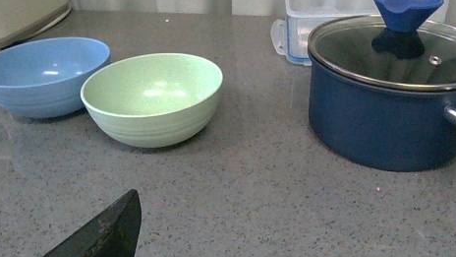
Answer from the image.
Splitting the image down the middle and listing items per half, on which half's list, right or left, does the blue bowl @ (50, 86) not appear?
right
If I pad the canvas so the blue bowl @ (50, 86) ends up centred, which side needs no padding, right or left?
right
